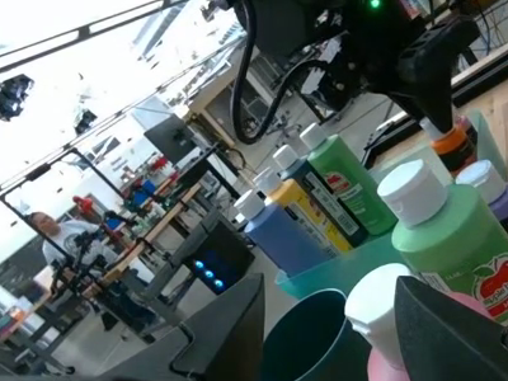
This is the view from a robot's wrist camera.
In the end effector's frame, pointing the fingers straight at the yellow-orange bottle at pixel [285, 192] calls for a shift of 2.9cm to the left and 6.8cm down.
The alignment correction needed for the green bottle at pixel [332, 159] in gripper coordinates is 2.7cm to the right and 3.5cm down.
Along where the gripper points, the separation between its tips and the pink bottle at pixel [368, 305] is 1.9cm.
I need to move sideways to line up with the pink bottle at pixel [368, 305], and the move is 1.2cm to the right.
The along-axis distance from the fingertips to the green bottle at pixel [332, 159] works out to 40.0cm.
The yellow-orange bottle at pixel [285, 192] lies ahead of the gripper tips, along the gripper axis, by 36.8cm.
